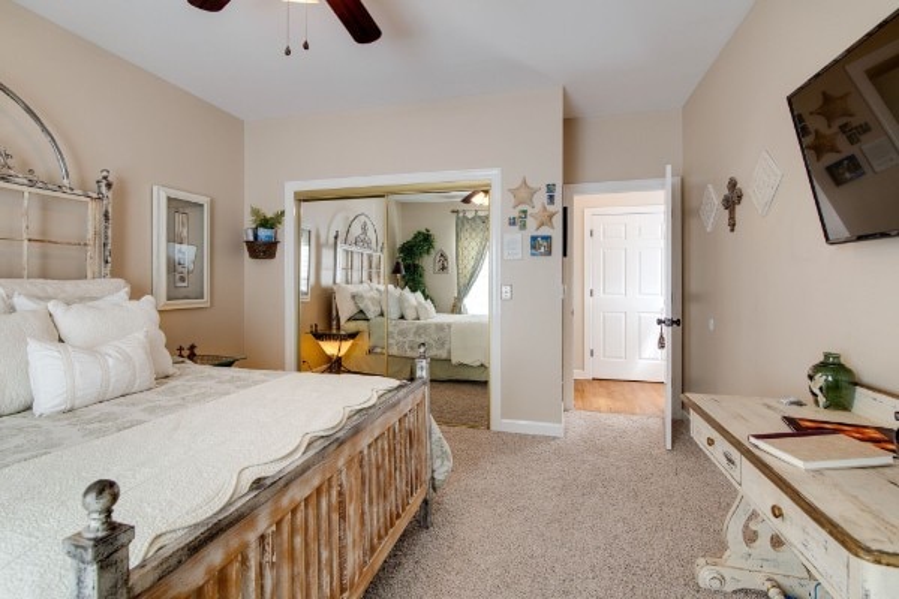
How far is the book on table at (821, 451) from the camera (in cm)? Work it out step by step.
Edges: (761, 450), (888, 451)
Real size ≈ 32.3 cm
Size in the image = sqrt((888 - 761)^2 + (451 - 450)^2) = 127 px
Focal length ≈ 450 px
Depth = focal length * real size / size in the image = 450 * 32.3 / 127 = 114.4 cm
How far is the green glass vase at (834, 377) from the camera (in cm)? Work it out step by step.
Edges: (831, 351), (831, 409)
Real size ≈ 20.3 cm
Size in the image = 409 - 351 = 58 px
Depth = focal length * real size / size in the image = 450 * 20.3 / 58 = 157.5 cm
